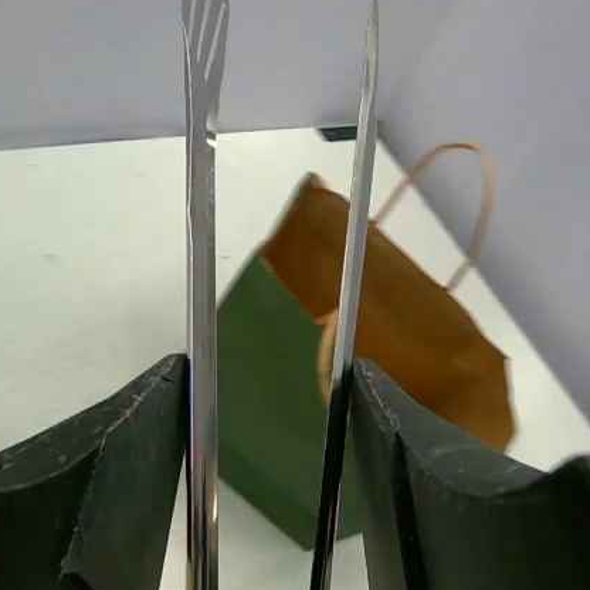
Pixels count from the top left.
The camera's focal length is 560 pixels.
From the end effector fingertips to the bag at pixel <278, 309> it is 22 cm.
